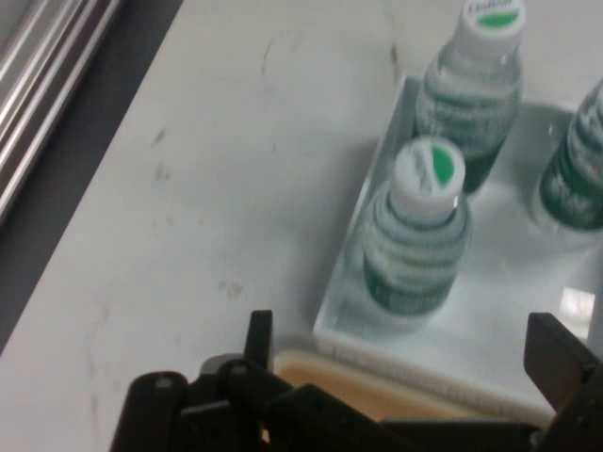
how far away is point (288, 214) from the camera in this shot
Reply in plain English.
It's 46.7 centimetres away.
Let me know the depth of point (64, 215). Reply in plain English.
52.5 centimetres, roughly.
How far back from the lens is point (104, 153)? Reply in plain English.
I'd say 55.6 centimetres.
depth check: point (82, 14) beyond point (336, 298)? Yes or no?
yes
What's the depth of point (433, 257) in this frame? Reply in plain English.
Somewhere near 30.0 centimetres.
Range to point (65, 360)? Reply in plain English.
Estimated at 44.1 centimetres.
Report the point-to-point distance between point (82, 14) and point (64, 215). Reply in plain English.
About 24.0 centimetres.
